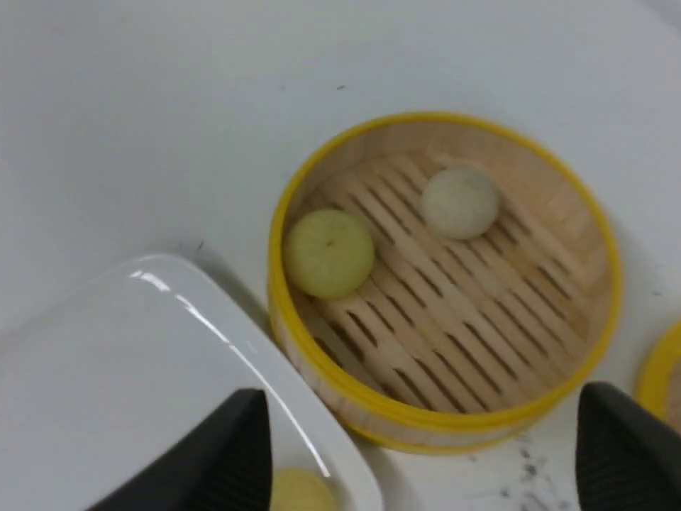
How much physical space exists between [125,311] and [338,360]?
13.9 cm

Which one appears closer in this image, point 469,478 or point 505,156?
point 469,478

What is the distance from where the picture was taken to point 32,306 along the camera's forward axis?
0.42 meters

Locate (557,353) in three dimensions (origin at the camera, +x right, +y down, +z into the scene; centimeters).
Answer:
(13.7, 6.2, 39.6)

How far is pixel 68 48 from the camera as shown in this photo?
532 millimetres

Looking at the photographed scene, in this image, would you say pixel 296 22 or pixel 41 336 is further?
pixel 296 22

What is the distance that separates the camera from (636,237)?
1.569ft

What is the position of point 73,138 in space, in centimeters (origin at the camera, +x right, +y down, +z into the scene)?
(-19.3, -8.5, 49.0)

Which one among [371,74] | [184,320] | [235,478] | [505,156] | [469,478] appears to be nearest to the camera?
[235,478]

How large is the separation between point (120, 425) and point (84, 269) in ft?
0.36

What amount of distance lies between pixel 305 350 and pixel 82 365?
0.14 meters

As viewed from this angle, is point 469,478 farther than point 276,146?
No

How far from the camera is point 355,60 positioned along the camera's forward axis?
0.55 meters

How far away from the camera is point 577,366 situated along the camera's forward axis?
1.199 feet

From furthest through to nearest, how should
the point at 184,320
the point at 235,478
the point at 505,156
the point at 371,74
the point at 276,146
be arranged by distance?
the point at 371,74 → the point at 276,146 → the point at 505,156 → the point at 184,320 → the point at 235,478

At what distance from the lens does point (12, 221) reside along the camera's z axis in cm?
45.1

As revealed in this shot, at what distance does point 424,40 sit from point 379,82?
0.224ft

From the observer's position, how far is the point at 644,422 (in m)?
0.09

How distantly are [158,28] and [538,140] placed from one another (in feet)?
1.07

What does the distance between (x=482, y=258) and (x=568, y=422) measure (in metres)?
0.12

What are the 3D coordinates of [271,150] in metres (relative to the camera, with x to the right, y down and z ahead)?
(-0.052, -0.080, 0.496)

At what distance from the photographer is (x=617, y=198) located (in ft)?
1.63

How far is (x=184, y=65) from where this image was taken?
0.53 meters
